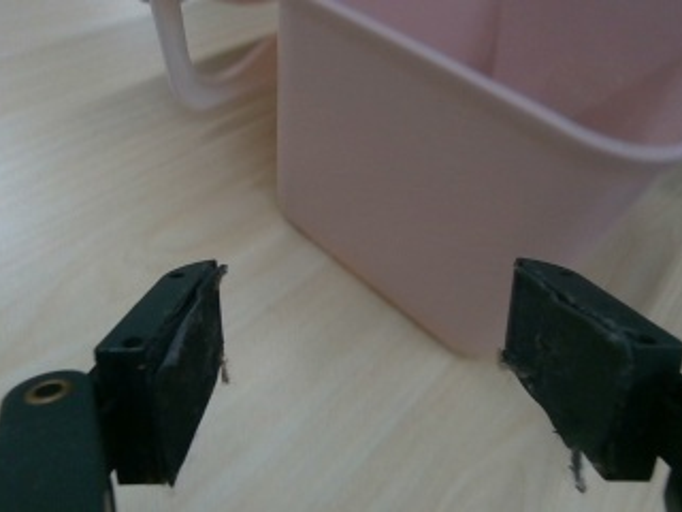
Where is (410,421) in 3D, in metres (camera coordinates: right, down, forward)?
(0.030, 0.071, 0.200)

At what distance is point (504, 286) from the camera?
0.609 feet

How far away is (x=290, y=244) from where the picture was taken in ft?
0.834

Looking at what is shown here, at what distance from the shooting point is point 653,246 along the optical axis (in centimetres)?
29.7

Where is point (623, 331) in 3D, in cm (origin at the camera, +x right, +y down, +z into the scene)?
(4.4, 1.2, 7.2)

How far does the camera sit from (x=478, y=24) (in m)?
0.319

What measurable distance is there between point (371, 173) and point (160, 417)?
0.145m

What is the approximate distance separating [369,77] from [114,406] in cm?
14.0

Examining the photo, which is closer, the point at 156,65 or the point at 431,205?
the point at 431,205

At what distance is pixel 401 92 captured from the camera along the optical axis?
0.535 feet

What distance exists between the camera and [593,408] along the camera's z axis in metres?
0.076

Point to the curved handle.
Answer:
(188, 73)

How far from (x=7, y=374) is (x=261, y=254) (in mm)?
123

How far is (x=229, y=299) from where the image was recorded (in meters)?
0.226

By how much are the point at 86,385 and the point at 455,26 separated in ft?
1.036

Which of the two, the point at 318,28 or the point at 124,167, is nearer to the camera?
the point at 318,28

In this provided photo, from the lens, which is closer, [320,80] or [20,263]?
[320,80]

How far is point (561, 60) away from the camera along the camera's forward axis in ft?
1.035
